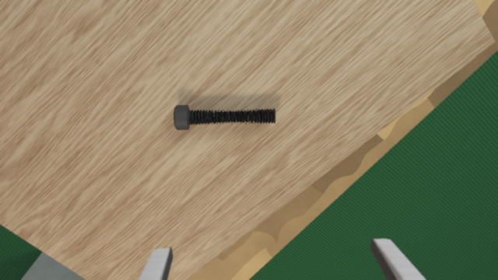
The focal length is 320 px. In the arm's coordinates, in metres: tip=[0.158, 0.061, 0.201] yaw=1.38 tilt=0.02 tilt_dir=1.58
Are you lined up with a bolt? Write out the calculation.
Bolt: at (219, 117)
Going straight down, the gripper lands at: (244, 84)
Offset right in the picture ≈ -0.033 m
Offset up in the picture ≈ -0.035 m
Picture right, in the arm's axes = (cos(yaw), sin(yaw)) = (cos(1.38), sin(1.38)) = (0.190, 0.982)
Picture up, in the arm's axes = (-sin(yaw), cos(yaw)) = (-0.982, 0.190)
Move = offset right × picture right + offset up × picture up = -0.033 × (0.190, 0.982) + (-0.035) × (-0.982, 0.190) = (0.028, -0.039) m
Target = tip + move = (0.158, 0.061) + (0.028, -0.039) = (0.186, 0.022) m
Length of the move = √(0.028² + (-0.039)²) = 0.048 m
Lined up (within 0.02 m)? 0.048 ≥ 0.02, so no
